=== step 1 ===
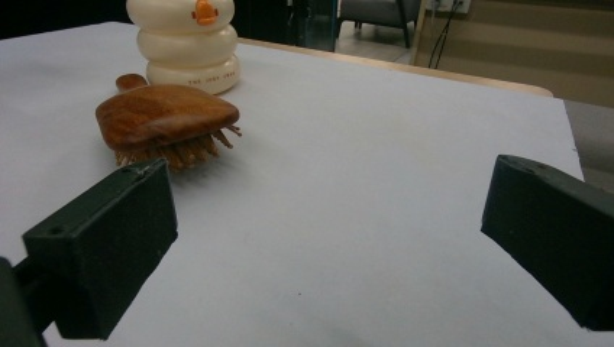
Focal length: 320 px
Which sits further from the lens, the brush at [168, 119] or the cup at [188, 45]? The cup.
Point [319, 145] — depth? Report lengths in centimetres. 26.2 cm.
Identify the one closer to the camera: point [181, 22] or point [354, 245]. Point [354, 245].
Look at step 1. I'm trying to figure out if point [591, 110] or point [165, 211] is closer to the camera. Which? Point [165, 211].
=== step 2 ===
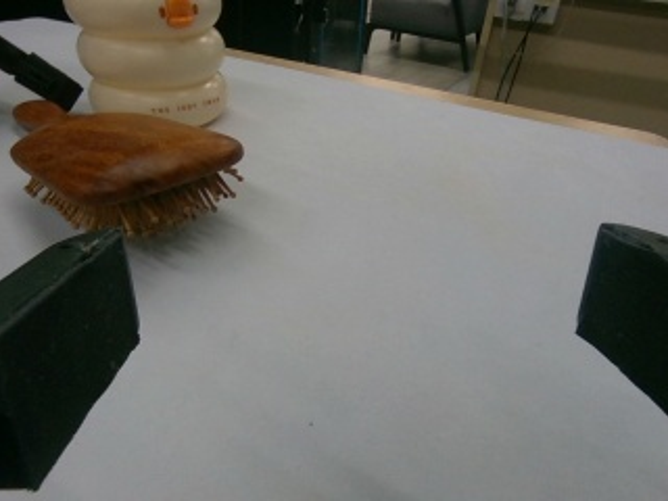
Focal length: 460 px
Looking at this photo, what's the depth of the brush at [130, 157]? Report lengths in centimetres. 18.8 cm.
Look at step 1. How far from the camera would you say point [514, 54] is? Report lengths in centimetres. 127.4 cm.
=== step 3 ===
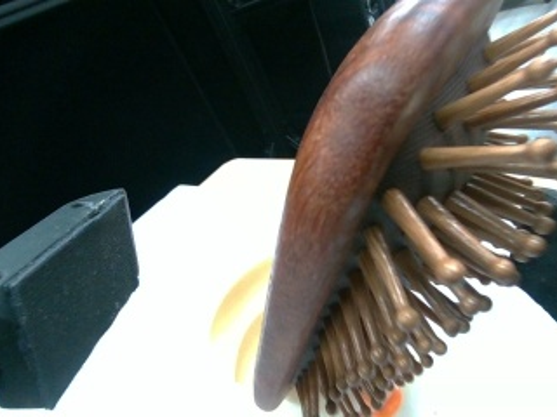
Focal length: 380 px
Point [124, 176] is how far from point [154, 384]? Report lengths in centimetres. 101.2 cm.
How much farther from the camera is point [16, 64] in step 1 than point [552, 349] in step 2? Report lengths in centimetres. 24.6 cm.
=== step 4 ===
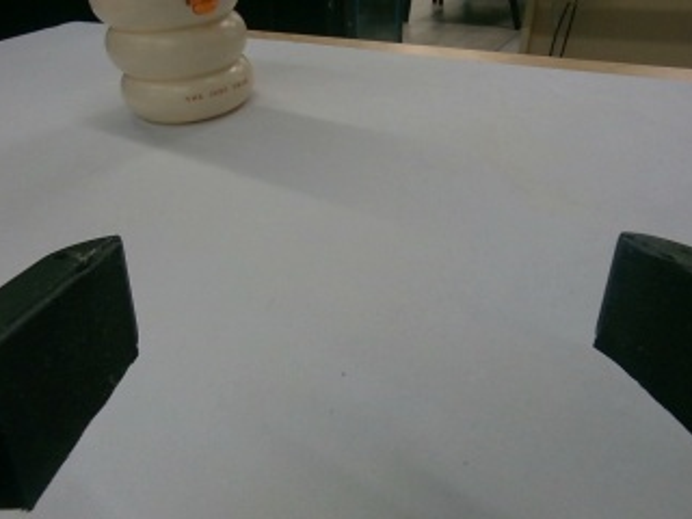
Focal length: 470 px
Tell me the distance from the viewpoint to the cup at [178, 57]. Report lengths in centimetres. 31.5 cm.
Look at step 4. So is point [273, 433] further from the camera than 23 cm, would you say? No.
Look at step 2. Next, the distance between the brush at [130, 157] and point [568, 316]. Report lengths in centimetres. 19.8 cm.
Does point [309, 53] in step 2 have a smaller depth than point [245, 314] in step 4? No.
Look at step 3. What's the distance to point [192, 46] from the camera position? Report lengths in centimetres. 124.6 cm.
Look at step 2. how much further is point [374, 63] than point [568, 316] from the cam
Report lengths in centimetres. 305.6 cm.
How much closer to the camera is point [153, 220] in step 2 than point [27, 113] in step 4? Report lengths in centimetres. 18.5 cm.
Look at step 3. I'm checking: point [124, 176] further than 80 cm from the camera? Yes.
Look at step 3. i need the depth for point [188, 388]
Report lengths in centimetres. 28.5 cm.
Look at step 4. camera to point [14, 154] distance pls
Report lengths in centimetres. 32.3 cm.
